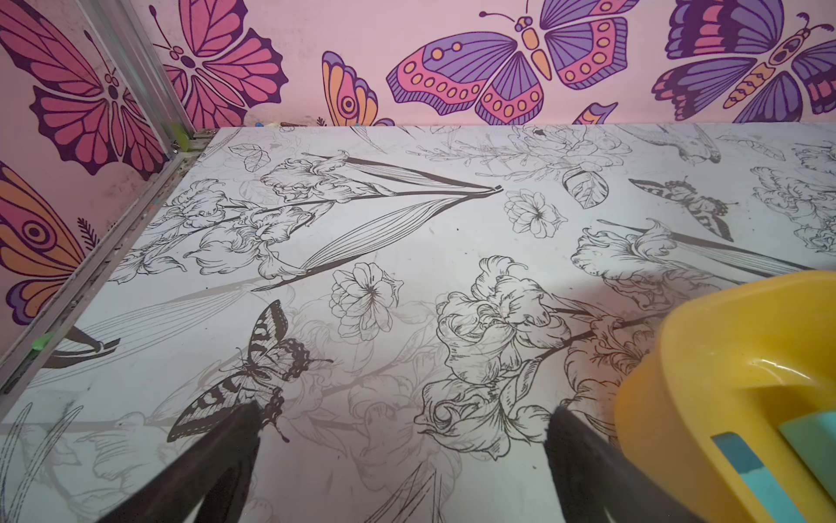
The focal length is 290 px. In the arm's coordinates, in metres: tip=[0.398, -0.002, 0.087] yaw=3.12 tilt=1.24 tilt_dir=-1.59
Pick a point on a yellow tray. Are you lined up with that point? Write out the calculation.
Yellow tray: pixel (738, 371)
Where the gripper would land if it went straight down: (410, 476)
Offset right in the picture ≈ 0.205 m
Offset up in the picture ≈ 0.048 m
Picture right, in the arm's axes = (cos(yaw), sin(yaw)) = (cos(3.12), sin(3.12)) = (-1.000, 0.022)
Picture up, in the arm's axes = (-sin(yaw), cos(yaw)) = (-0.022, -1.000)
Move = offset right × picture right + offset up × picture up = 0.205 × (-1.000, 0.022) + 0.048 × (-0.022, -1.000) = (-0.206, -0.043) m
Goal = tip + move = (0.398, -0.002) + (-0.206, -0.043) = (0.192, -0.045) m
Distance to move = √((-0.206)² + (-0.043)²) = 0.210 m
Lined up (within 0.02 m)? 0.210 ≥ 0.02, so no
